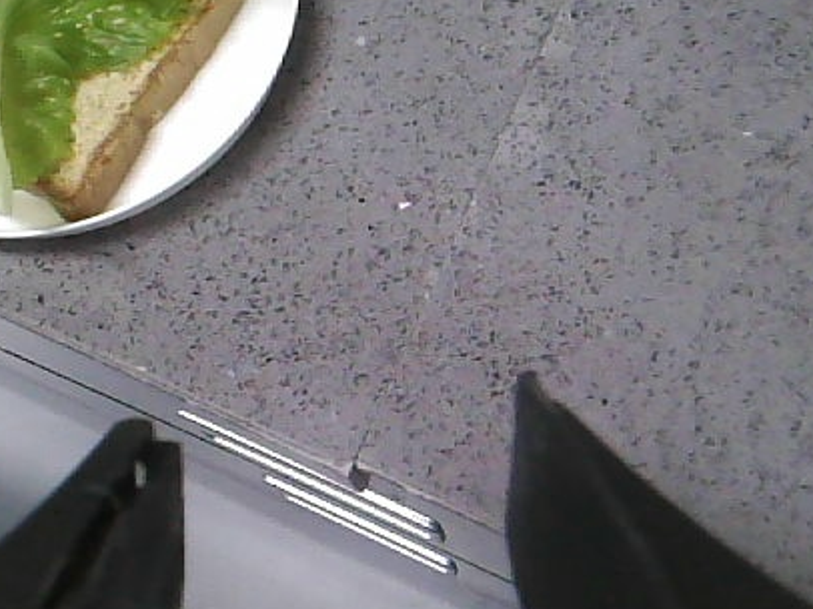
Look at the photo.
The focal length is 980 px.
Is the plate at (217, 107) within 30 mm of the gripper's line of approach? Return a boolean. false
Camera distance of the plate at (217, 107)? Give it in millimeters. Tell me briefly. Roughly 351 mm.
